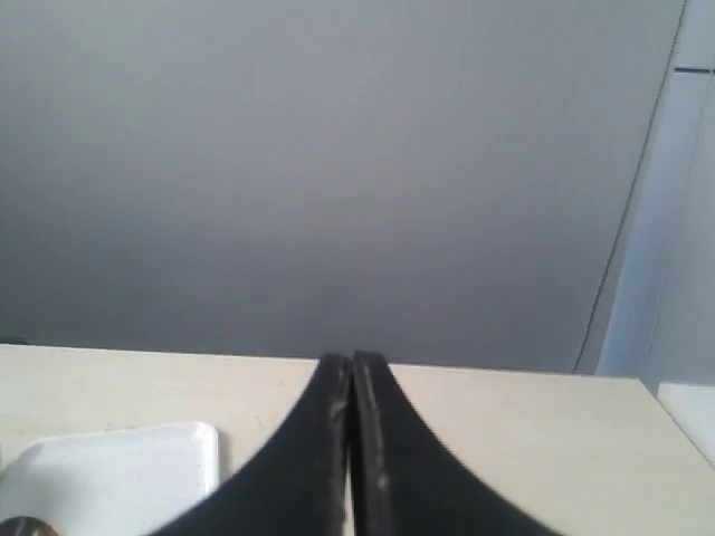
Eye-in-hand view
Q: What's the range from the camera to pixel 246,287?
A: 99.2 centimeters
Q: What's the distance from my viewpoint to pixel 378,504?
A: 6.5 centimeters
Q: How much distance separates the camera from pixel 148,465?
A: 54.2 centimeters
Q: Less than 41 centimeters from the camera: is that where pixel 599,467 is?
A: no
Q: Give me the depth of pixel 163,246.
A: 96.1 centimeters
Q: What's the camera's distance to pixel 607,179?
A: 90.9 centimeters
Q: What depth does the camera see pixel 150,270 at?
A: 97.9 centimeters
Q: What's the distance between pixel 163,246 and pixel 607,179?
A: 75.6 centimeters
